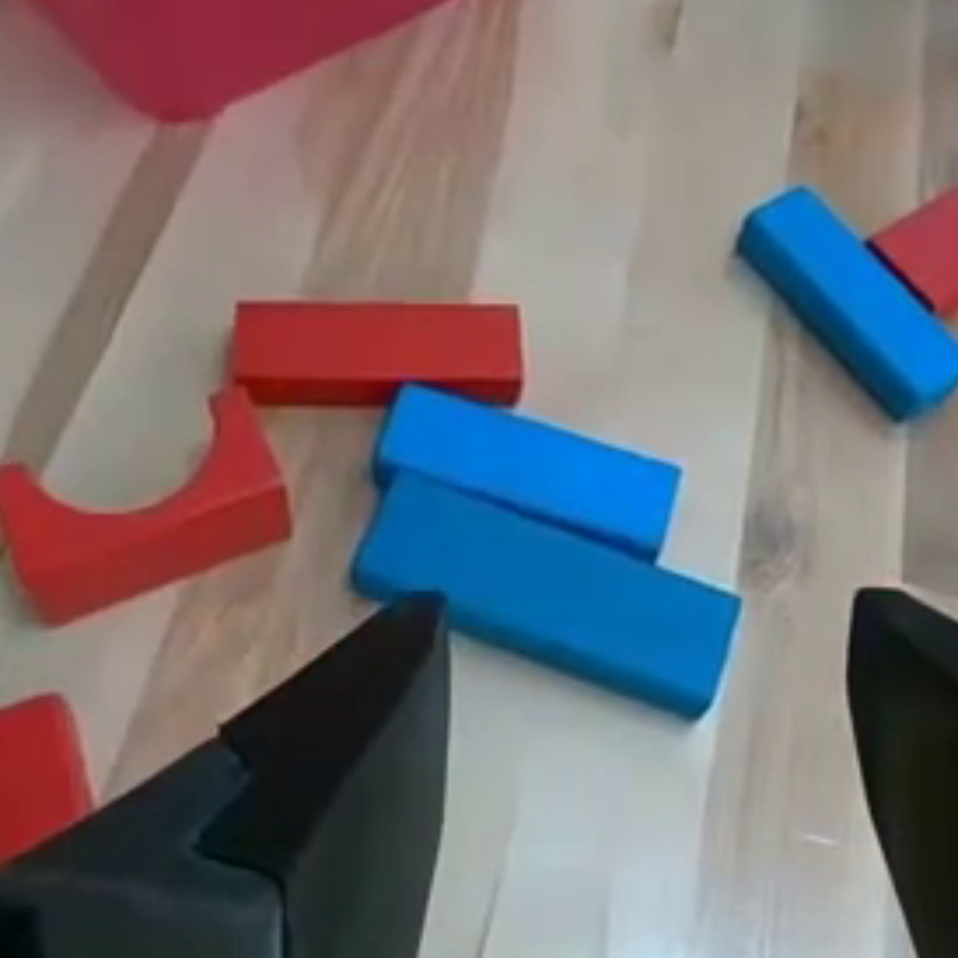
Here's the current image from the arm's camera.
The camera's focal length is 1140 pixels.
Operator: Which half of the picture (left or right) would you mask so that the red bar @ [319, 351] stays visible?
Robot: right
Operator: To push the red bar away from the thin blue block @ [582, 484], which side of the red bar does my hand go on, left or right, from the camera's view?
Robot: right
